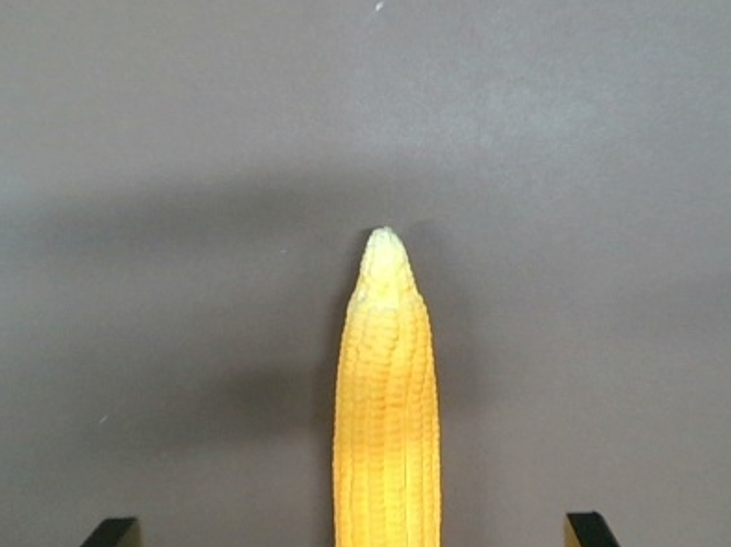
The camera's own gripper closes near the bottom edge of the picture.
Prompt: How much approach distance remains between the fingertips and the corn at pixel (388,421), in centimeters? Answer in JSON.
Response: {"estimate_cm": 14.1}

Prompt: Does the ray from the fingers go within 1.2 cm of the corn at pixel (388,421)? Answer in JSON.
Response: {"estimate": false}

